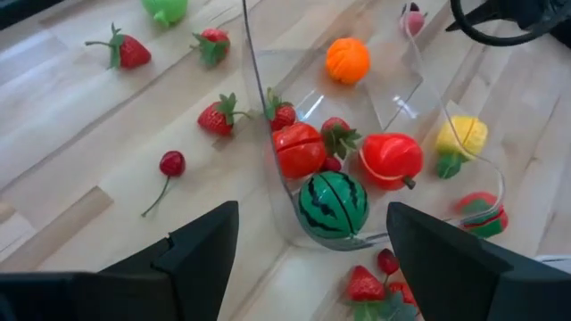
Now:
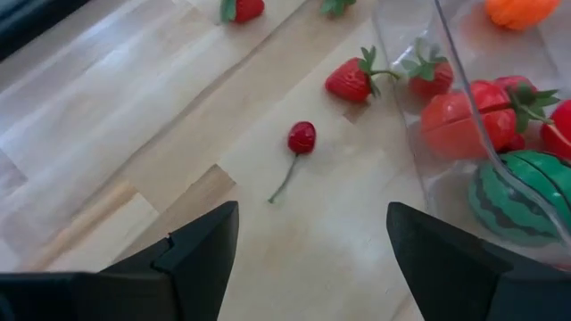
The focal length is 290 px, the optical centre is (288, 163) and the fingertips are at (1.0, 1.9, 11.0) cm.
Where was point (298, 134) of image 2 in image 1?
[168, 160]
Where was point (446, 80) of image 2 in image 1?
[286, 119]
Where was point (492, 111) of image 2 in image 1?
[306, 143]
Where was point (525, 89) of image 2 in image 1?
[339, 127]
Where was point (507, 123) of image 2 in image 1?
[317, 152]
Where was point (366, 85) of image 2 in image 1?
[223, 122]
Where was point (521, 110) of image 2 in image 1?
[339, 142]
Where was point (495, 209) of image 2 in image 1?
[305, 212]
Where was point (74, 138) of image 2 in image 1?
out of view
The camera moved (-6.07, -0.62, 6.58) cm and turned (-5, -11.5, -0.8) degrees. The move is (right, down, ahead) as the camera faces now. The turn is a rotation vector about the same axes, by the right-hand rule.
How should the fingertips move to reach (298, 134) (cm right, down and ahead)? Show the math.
In image 1: (168, 160)
Lens distortion: small
With the camera's turn undone = (168, 160) rotated by (5, 11.5, 0.8) degrees = (232, 134)
Parallax in x = 232 - 298 = -66 px
Pixels from centre = 232 - 288 = -56 px
Depth = (focal length * move right - pixels from centre * move ahead) / parallax = (290 * (-6.07) - (-56) * 6.58) / (-66) = (-1760.3 - (-368.48)) / (-66) = -1391.82 / (-66) = 21.1 cm
Right of the camera = (x - centre x) * depth / focal length = (298 - 288) * 21.1 / 290 = 0.7 cm
Down from the camera = (y - centre y) * depth / focal length = (134 - 163) * 21.1 / 290 = -2.1 cm
From the fingertips = (right, down, depth) - fingertips = (0.7, -2.1, 21.1) - (1.0, 1.9, 11.0) = (-0.3, -4.0, 10.1) cm
Between the fingers? no
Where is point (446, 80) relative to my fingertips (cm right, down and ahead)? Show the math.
In image 1: (286, 119)
Lens distortion: small
With the camera's turn undone = (286, 119) rotated by (5, 11.5, 0.8) degrees = (346, 92)
Parallax in x = 346 - 446 = -100 px
Pixels from centre = 346 - 288 = 58 px
Depth = (focal length * move right - pixels from centre * move ahead) / parallax = (290 * (-6.07) - 58 * 6.58) / (-100) = (-1760.3 - 381.64) / (-100) = -2141.94 / (-100) = 21.4 cm
Right of the camera ≈ 11.8 cm
Down from the camera ≈ -6.2 cm
From the fingertips = (right, down, depth) - fingertips = (11.8, -6.2, 21.4) - (1.0, 1.9, 11.0) = (10.8, -8.1, 10.4) cm
Between the fingers? no
